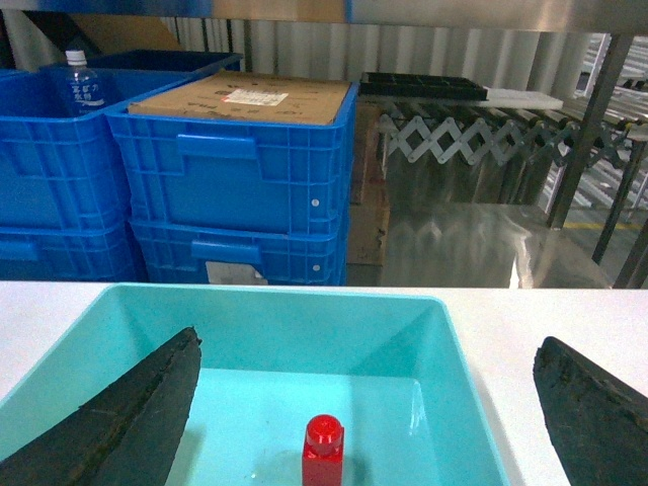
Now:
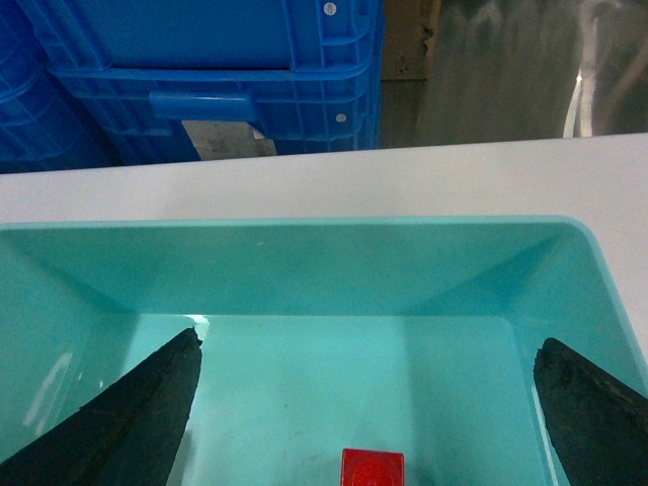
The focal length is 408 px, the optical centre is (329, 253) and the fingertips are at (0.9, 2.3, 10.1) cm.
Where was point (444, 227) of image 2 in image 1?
[368, 299]
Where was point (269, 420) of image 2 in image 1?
[256, 430]
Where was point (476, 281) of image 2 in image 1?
[391, 344]
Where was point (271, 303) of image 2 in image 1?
[264, 358]
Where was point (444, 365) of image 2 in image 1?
[374, 402]
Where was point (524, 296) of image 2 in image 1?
[421, 356]
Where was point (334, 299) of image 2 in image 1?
[305, 356]
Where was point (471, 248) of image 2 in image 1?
[385, 316]
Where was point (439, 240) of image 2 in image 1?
[367, 308]
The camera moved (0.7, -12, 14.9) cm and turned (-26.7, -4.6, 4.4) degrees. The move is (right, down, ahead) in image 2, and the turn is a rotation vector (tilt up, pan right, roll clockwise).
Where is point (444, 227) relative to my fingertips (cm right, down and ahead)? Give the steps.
In image 1: (368, 299)
Lens distortion: small
With the camera's turn undone = (368, 299) rotated by (26.7, 4.6, -4.4) degrees = (401, 97)
Disparity in y = 97 - 227 = -130 px
Pixels from centre = 97 - 253 = -156 px
Depth = (focal length * move down - pixels from centre * move ahead) / disparity = (408 * (-12) - (-156) * 14.9) / (-130) = (-4896 - (-2324.4)) / (-130) = -2571.6 / (-130) = 19.8 cm
Right of the camera = (x - centre x) * depth / focal length = (444 - 329) * 19.8 / 408 = 5.6 cm
Down from the camera = (y - centre y) * depth / focal length = (227 - 253) * 19.8 / 408 = -1.3 cm
Offset = (right, down, depth) - fingertips = (5.6, -1.3, 19.8) - (0.9, 2.3, 10.1) = (4.7, -3.6, 9.7) cm
Between the fingers? no
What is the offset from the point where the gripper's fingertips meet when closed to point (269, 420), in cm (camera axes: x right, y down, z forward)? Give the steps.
In image 1: (256, 430)
Lens distortion: small
With the camera's turn undone = (256, 430) rotated by (26.7, 4.6, -4.4) degrees = (300, 233)
Disparity in y = 233 - 420 = -187 px
Pixels from centre = 233 - 253 = -20 px
Depth = (focal length * move down - pixels from centre * move ahead) / disparity = (408 * (-12) - (-20) * 14.9) / (-187) = (-4896 - (-298)) / (-187) = -4598 / (-187) = 24.6 cm
Right of the camera = (x - centre x) * depth / focal length = (269 - 329) * 24.6 / 408 = -3.6 cm
Down from the camera = (y - centre y) * depth / focal length = (420 - 253) * 24.6 / 408 = 10.1 cm
Offset = (right, down, depth) - fingertips = (-3.6, 10.1, 24.6) - (0.9, 2.3, 10.1) = (-4.5, 7.8, 14.5) cm
Between the fingers? no
